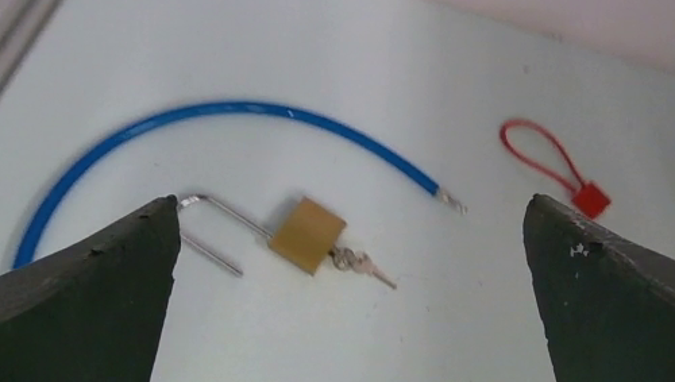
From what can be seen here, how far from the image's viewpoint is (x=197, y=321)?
0.443 m

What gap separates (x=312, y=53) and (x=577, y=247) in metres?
0.533

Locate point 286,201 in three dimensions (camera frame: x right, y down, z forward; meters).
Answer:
(-0.044, 0.009, 0.516)

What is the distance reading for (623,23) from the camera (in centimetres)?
72.8

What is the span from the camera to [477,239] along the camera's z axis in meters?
0.547

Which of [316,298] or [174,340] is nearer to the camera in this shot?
[174,340]

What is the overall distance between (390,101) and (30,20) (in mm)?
365

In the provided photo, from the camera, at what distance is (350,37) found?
2.126 feet

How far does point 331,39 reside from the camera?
63.8 cm

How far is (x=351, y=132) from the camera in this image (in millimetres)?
568

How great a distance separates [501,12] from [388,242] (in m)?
0.387

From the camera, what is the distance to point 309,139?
0.558 metres

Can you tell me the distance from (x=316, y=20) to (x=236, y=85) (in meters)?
0.140

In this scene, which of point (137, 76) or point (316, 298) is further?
point (137, 76)

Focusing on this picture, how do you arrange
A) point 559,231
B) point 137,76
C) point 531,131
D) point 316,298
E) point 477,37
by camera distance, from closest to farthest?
point 559,231 → point 316,298 → point 137,76 → point 531,131 → point 477,37

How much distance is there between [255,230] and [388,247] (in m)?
0.117

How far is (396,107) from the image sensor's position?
0.609 metres

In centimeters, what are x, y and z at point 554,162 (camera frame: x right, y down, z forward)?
(23.7, -3.1, 62.6)

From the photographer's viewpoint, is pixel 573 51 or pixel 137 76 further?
pixel 573 51

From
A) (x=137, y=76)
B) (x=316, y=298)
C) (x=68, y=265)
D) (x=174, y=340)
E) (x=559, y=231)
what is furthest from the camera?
(x=137, y=76)

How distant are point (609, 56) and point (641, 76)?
1.98 inches

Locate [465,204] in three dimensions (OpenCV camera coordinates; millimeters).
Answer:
(124, 13, 565)

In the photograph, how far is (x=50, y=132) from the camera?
492mm
